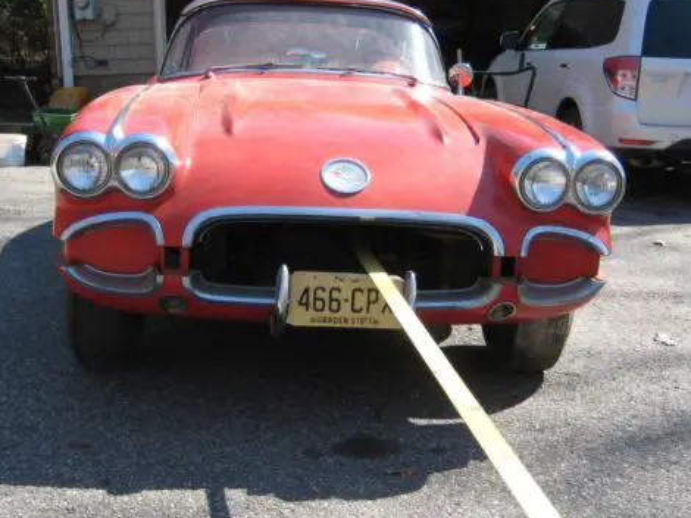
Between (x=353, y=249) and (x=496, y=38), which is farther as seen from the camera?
(x=496, y=38)

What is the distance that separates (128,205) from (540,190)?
142 cm

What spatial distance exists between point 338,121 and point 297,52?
135cm

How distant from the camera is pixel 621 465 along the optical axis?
3.34 meters

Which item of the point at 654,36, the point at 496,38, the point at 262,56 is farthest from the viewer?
the point at 496,38

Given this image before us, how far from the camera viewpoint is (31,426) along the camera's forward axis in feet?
11.5

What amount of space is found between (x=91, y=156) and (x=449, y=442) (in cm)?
158

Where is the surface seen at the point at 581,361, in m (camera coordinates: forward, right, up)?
(4.40, 1.05, -0.45)

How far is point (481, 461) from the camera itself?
334cm

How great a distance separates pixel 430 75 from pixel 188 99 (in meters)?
1.50

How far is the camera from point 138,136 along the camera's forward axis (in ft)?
11.2

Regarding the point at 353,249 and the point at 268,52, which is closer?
the point at 353,249

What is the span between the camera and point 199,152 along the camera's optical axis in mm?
3492

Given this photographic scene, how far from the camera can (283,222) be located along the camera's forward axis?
132 inches

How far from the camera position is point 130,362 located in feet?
12.9

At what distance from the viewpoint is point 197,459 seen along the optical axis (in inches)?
129

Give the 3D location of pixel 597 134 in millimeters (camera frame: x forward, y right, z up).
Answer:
(8108, 2058, 1014)

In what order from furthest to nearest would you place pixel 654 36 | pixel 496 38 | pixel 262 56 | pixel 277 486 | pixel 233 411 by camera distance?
1. pixel 496 38
2. pixel 654 36
3. pixel 262 56
4. pixel 233 411
5. pixel 277 486

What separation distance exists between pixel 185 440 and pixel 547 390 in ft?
4.90

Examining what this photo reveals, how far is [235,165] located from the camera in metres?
3.43

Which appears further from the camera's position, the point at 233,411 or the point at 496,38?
the point at 496,38

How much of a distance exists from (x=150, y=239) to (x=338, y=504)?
3.55 ft

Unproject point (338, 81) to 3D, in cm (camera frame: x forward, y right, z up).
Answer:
(461, -3, 82)
